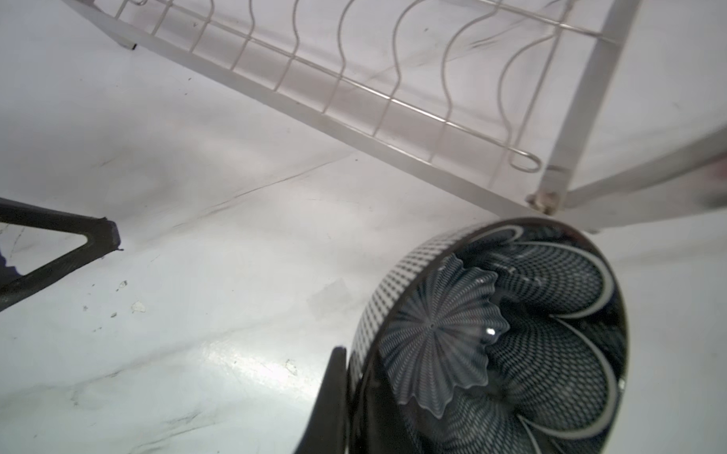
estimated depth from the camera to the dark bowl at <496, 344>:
0.138 m.
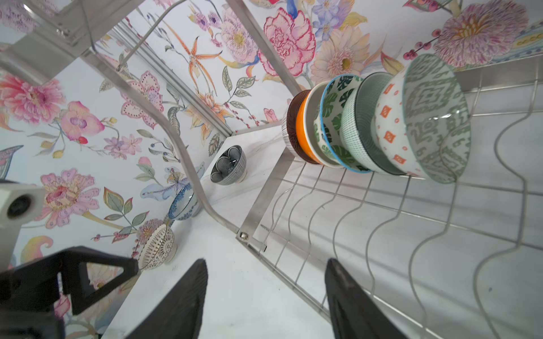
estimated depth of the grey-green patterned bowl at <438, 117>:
0.220 m.
